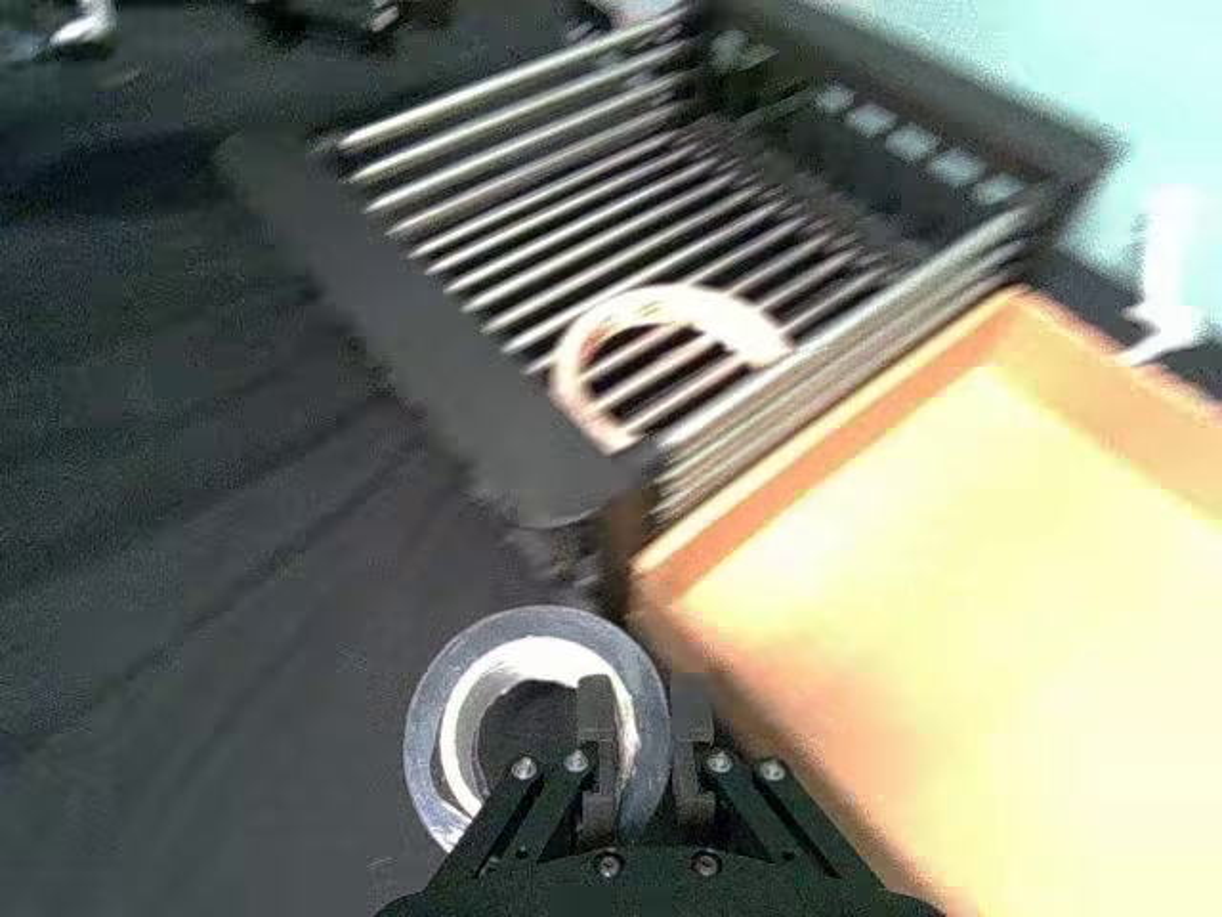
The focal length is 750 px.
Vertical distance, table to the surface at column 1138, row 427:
1.8 centimetres.
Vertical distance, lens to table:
23.9 centimetres.
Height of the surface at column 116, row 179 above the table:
0.0 centimetres.
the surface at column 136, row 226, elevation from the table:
0.0 centimetres.
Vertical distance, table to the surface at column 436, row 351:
8.7 centimetres.
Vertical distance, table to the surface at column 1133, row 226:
2.0 centimetres.
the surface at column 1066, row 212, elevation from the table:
7.1 centimetres.
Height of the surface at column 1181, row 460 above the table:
1.6 centimetres.
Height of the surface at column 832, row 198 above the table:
2.1 centimetres.
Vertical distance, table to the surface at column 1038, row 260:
5.0 centimetres.
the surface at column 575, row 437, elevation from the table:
8.7 centimetres.
